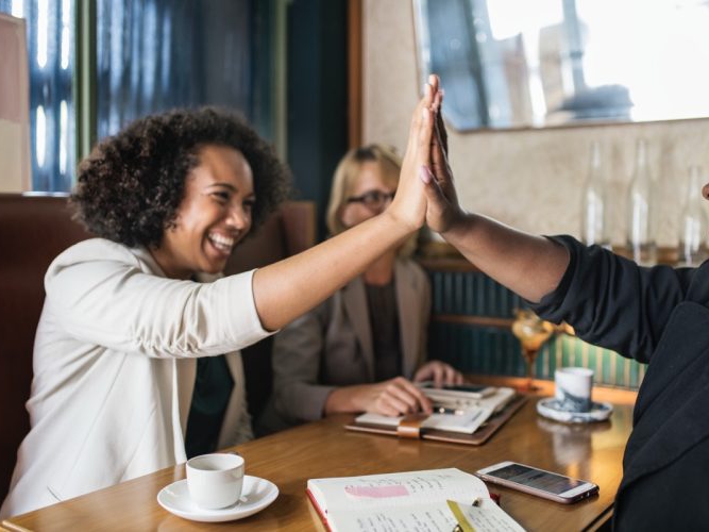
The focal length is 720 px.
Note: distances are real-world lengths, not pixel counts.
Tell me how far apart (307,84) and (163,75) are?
2.29 ft

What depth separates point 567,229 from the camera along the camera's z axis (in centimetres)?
272

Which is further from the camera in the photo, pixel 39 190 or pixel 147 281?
pixel 39 190

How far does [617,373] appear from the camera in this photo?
7.93 ft

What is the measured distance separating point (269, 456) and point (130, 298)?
0.41 metres

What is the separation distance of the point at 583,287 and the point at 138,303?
2.80 feet

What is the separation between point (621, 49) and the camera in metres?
2.51

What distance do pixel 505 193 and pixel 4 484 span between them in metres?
2.00

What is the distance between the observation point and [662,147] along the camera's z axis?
253 cm

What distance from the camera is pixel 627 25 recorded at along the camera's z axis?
2481mm

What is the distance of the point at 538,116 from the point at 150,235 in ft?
5.37

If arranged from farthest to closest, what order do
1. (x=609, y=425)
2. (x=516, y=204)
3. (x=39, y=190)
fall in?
(x=516, y=204) > (x=39, y=190) > (x=609, y=425)

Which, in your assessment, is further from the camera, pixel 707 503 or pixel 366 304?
pixel 366 304

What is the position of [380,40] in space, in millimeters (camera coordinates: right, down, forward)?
(112, -982, 3127)

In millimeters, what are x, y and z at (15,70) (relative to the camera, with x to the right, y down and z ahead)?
(-914, -526, 1963)

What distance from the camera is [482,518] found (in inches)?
41.4

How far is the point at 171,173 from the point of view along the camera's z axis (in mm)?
1726

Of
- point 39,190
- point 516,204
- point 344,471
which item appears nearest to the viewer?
point 344,471

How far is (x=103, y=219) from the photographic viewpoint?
169cm

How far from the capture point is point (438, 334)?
278 centimetres

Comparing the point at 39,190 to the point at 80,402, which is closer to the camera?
the point at 80,402

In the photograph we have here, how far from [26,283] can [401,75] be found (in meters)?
1.92

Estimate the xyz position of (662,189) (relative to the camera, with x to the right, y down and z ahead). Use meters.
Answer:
(1.11, -0.27, 2.55)
